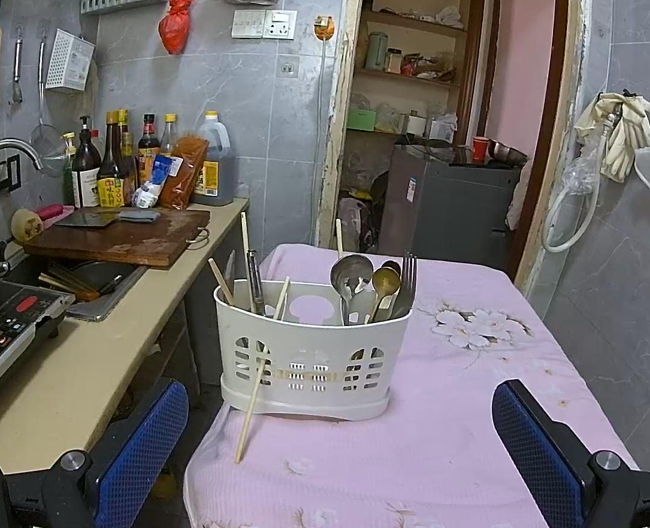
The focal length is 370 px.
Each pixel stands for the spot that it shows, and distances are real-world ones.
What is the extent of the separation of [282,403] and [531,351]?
38.1 centimetres

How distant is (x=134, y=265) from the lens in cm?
60.3

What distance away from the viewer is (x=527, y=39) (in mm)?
1340

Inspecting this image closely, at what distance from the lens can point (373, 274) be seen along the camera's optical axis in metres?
0.364

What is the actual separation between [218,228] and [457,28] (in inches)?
78.92

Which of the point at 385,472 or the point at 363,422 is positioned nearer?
the point at 385,472

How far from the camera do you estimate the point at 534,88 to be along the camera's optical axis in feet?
4.377

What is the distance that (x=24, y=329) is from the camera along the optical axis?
0.315 meters

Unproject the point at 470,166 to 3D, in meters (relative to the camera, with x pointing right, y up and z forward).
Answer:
(0.575, 0.393, 1.355)

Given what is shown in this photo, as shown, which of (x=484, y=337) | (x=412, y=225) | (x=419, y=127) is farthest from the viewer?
(x=419, y=127)

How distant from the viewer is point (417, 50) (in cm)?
199.4

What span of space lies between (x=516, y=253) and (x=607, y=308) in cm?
42.2

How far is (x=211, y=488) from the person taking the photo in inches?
10.46

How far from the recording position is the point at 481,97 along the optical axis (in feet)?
6.208

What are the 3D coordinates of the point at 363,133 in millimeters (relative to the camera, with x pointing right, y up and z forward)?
(224, 780, 2114)

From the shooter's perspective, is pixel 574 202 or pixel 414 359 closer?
pixel 414 359

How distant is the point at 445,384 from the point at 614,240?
825 mm

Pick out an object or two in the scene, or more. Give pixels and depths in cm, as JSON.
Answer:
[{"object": "pink flowered cloth", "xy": [406, 458], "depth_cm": 32.0}, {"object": "counter", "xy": [65, 387], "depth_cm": 33.1}, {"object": "doorway", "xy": [441, 98], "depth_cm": 212.9}, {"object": "wooden cutting board", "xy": [118, 236], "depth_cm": 65.2}, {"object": "fork", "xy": [407, 272], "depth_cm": 34.3}, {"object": "white slotted utensil holder", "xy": [313, 359], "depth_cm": 32.9}]
